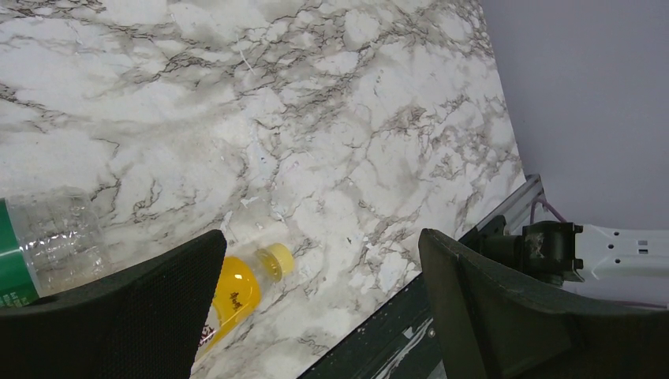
[request] Work out how far the yellow-orange bottle is from the camera's viewpoint. Round it.
[reply] Looks like 26 cm.
[request] Could you tell me how far to the left or right the yellow-orange bottle is from the fingers? Round it.
[reply] Best guess: 6 cm left.
